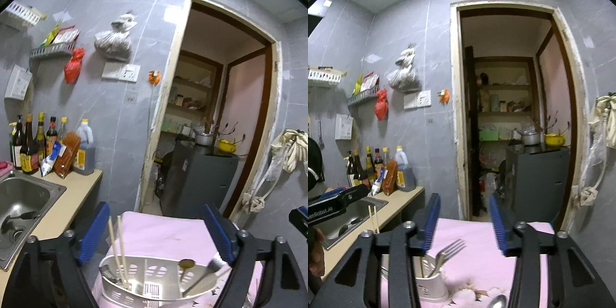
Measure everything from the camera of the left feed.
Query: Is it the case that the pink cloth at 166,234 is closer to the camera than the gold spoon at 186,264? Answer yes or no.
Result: No.
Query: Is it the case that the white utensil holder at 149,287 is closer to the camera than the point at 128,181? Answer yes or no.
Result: Yes.
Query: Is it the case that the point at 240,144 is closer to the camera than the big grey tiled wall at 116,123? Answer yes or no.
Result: No.
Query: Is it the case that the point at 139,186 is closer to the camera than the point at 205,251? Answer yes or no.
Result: No.
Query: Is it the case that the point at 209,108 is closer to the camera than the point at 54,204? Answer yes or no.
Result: No.
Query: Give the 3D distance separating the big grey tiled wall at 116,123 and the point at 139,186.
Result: Looks like 35.1 cm.
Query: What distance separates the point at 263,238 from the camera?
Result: About 65.2 cm from the camera.
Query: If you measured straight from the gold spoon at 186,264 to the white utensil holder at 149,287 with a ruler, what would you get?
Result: It's about 11.7 cm.
